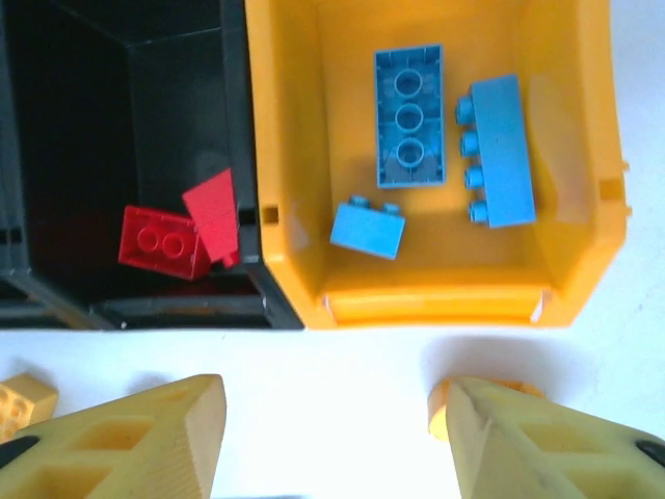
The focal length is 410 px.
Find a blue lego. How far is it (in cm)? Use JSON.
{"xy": [409, 73], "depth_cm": 19.0}
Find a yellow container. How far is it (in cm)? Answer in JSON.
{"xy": [458, 272], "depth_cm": 19.2}
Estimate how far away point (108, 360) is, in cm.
26.9
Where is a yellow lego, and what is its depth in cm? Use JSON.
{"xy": [28, 399], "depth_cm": 26.4}
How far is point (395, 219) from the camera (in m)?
0.19
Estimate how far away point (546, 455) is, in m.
0.06
